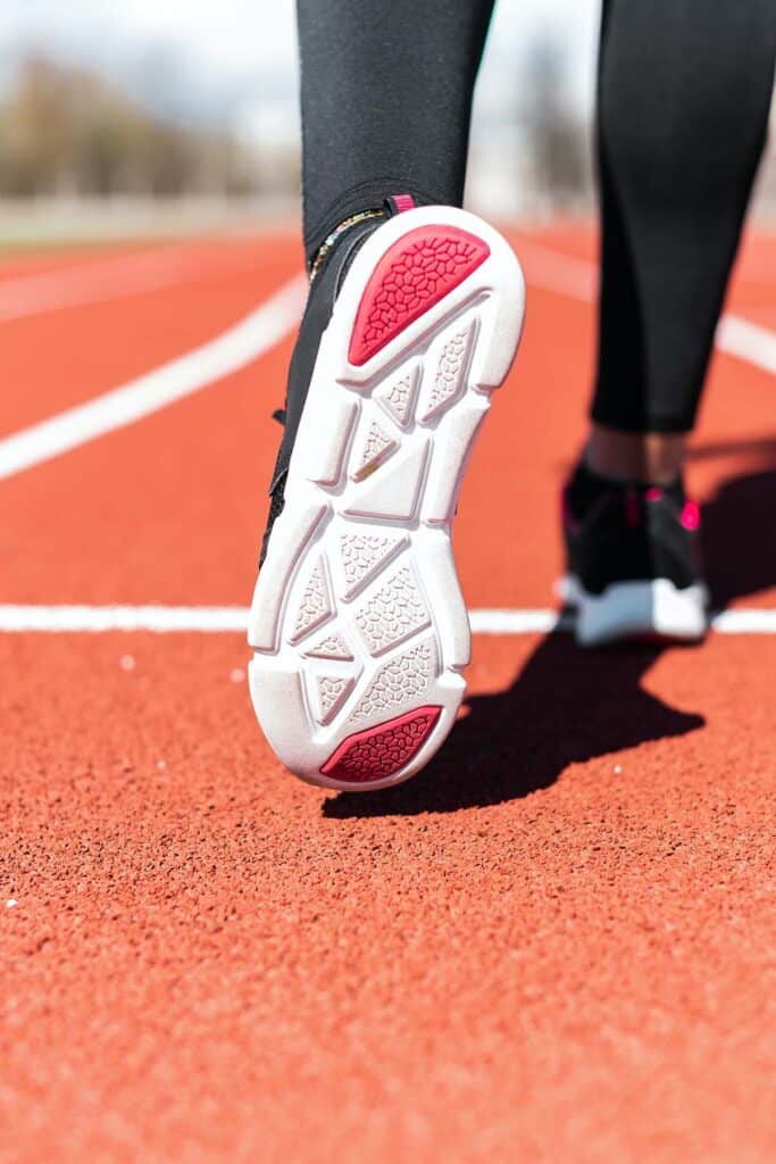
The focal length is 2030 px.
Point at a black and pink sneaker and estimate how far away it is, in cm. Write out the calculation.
Location: (380, 493)
Edges: (333, 787), (426, 209)
Size in the image = √((426 − 333)² + (787 − 209)²) = 585 px
Actual size ≈ 25.5 cm
Depth = focal length × actual size ÷ size in the image = 2030 × 25.5 ÷ 585 = 88.5 cm
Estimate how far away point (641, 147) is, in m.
1.14
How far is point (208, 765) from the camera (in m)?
1.00
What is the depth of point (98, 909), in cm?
84.4
